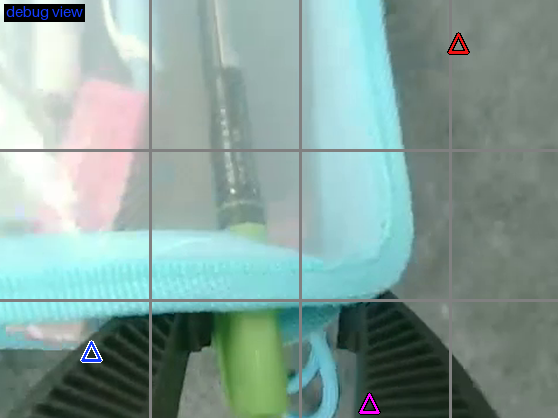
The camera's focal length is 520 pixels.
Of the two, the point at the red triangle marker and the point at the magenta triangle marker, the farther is the point at the red triangle marker.
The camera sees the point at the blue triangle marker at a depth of 9 centimeters.
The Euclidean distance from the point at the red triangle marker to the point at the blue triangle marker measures 17 centimeters.
